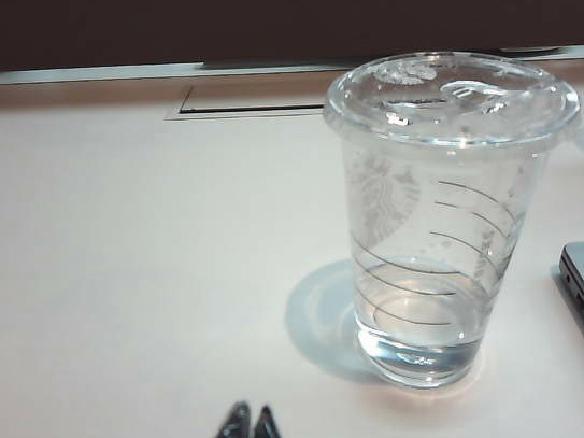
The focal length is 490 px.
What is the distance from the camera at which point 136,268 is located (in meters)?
0.350

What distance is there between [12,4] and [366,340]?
2.115 ft

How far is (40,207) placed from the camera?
42.9cm

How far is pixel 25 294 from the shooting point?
33.3cm

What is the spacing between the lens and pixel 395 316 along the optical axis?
0.756 feet

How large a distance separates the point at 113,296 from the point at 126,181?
0.544 feet

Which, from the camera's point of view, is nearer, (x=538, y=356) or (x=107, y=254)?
(x=538, y=356)

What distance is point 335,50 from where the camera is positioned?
0.666 m

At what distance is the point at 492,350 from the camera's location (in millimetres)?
270

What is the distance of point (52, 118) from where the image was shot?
23.78 inches

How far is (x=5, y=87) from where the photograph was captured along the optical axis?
0.716m

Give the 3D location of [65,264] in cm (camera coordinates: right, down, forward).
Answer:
(-16.5, 3.3, 35.9)

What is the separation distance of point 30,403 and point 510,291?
0.937 feet

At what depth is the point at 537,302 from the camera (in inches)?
11.68

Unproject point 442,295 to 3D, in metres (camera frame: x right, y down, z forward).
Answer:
(0.067, 0.034, 0.217)

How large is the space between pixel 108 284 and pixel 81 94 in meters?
0.433

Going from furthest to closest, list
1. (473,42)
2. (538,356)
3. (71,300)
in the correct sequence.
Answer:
(473,42) → (71,300) → (538,356)

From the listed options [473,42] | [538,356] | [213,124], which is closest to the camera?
[538,356]

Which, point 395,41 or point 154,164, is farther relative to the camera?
point 395,41

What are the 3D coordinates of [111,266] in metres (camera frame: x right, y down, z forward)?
(-0.130, 0.034, 0.354)

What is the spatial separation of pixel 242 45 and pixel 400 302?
531mm

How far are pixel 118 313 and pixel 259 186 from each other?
0.579 feet

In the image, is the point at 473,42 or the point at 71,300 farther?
the point at 473,42
